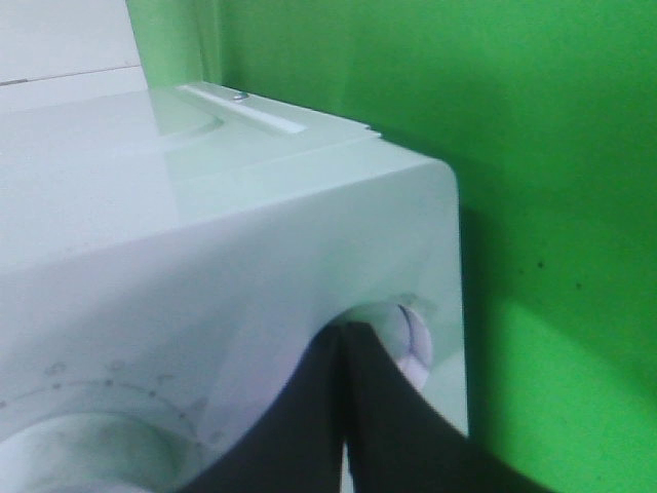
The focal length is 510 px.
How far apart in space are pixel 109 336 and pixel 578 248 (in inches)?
3.75

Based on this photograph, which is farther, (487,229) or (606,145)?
(487,229)

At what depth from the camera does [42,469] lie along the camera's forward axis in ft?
0.273

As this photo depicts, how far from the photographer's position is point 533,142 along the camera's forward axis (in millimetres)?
117

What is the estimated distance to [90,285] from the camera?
8.9cm

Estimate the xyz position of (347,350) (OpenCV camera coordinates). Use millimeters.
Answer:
(3, 24, 100)

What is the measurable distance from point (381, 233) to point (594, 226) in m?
0.043

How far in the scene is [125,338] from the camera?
93 mm

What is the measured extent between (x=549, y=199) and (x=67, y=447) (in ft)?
0.349

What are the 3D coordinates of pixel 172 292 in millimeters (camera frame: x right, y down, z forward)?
(-29, 12, 95)

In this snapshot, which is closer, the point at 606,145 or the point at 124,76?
the point at 606,145

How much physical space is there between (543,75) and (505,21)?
0.050 feet

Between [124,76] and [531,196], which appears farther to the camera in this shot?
[124,76]

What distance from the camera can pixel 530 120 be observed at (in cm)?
11.7

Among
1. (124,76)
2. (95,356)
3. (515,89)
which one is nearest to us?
(95,356)

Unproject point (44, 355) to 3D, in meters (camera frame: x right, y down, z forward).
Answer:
(-0.048, 0.022, 0.088)

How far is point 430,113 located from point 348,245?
55 mm

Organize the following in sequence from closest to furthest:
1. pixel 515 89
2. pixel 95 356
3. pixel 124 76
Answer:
1. pixel 95 356
2. pixel 515 89
3. pixel 124 76

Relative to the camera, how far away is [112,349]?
0.302 feet

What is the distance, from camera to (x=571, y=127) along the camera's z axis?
4.21 inches

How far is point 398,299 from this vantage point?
120 millimetres

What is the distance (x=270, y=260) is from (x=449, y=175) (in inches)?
1.83

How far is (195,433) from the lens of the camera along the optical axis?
0.103 m
